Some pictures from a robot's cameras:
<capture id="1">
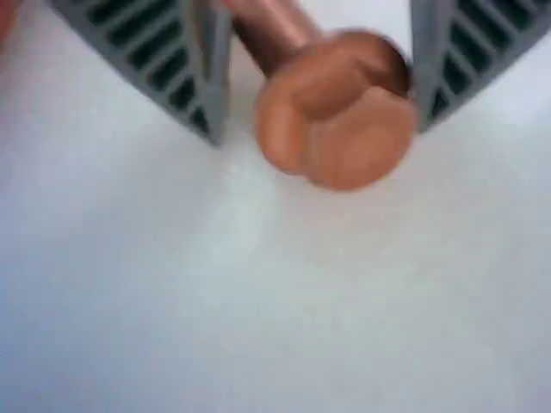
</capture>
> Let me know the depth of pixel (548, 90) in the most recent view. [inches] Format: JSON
{"result_in": 4.9}
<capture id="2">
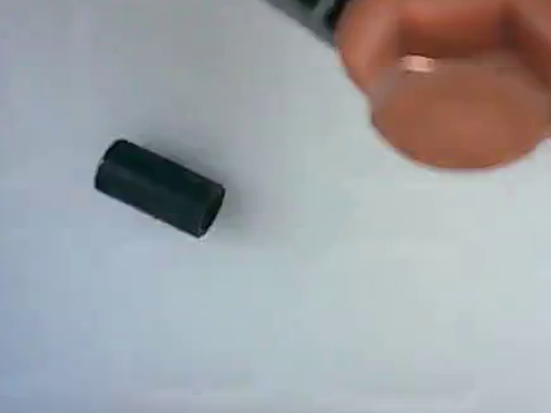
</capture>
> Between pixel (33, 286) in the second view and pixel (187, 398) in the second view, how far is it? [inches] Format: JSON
{"result_in": 4.2}
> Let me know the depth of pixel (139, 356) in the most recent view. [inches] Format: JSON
{"result_in": 12.9}
